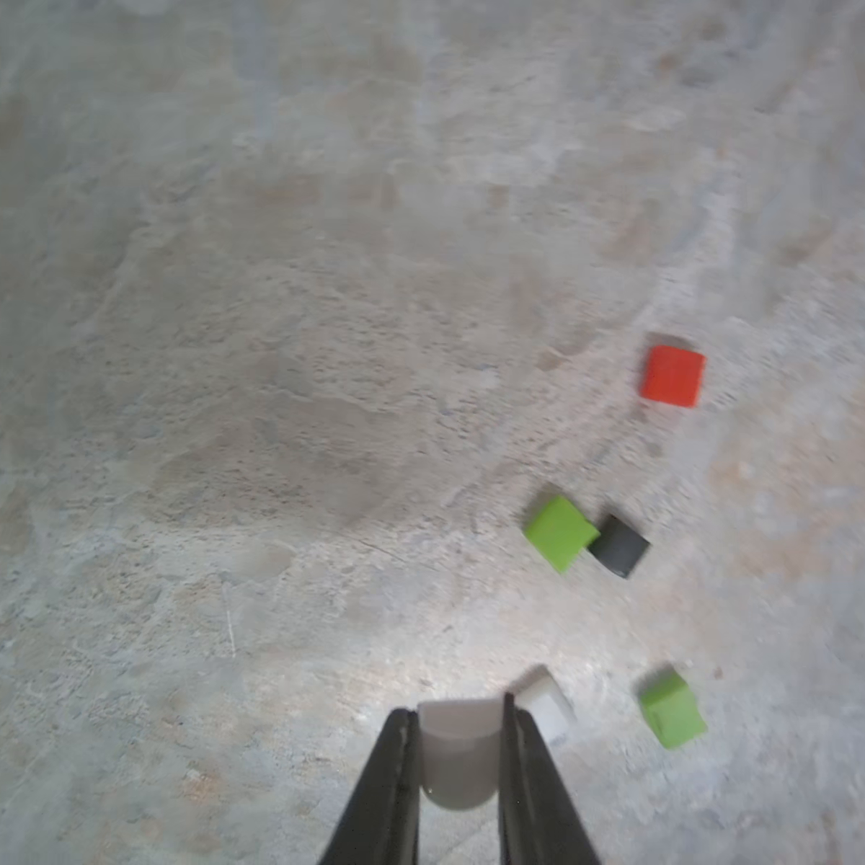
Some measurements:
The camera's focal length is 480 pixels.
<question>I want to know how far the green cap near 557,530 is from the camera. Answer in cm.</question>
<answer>about 15.3 cm</answer>
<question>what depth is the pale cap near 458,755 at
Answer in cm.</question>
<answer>about 8.0 cm</answer>
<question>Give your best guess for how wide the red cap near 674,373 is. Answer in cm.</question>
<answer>about 1.9 cm</answer>
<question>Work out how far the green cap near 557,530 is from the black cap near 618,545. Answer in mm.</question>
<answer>about 21 mm</answer>
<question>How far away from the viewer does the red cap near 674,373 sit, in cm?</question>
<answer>about 15.3 cm</answer>
